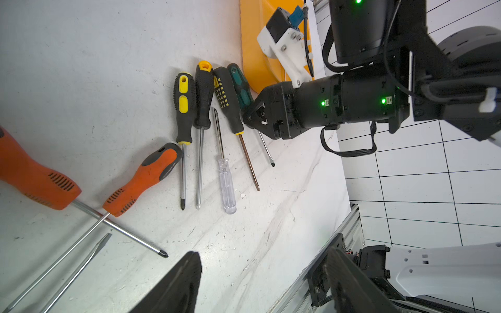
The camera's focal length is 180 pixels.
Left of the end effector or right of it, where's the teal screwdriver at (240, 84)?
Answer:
left
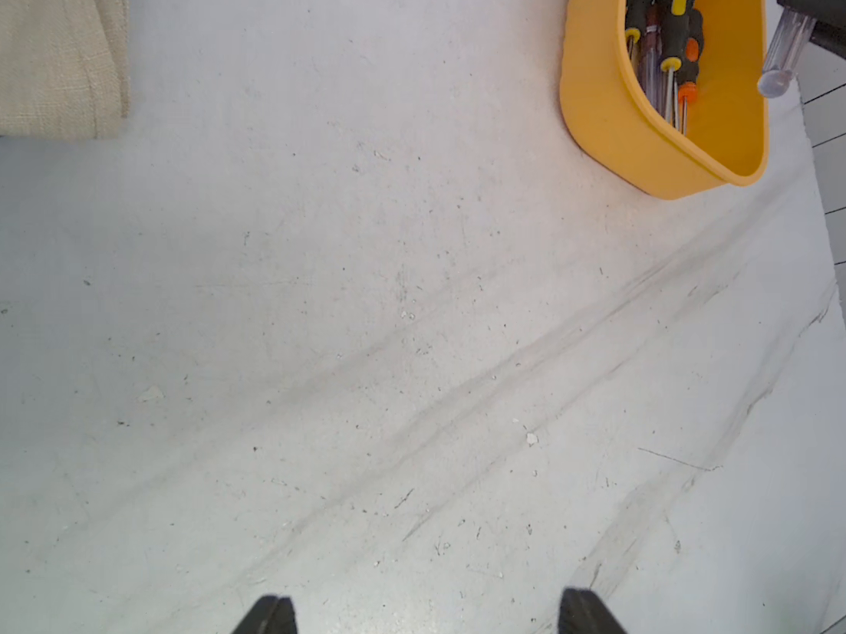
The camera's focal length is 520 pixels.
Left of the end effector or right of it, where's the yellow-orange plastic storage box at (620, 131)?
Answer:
right
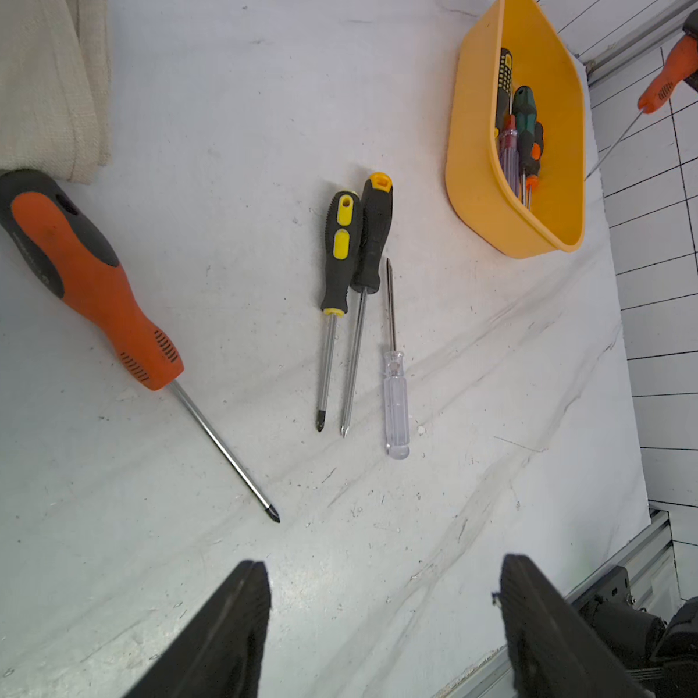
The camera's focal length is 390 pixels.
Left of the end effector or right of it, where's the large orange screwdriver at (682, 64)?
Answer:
right
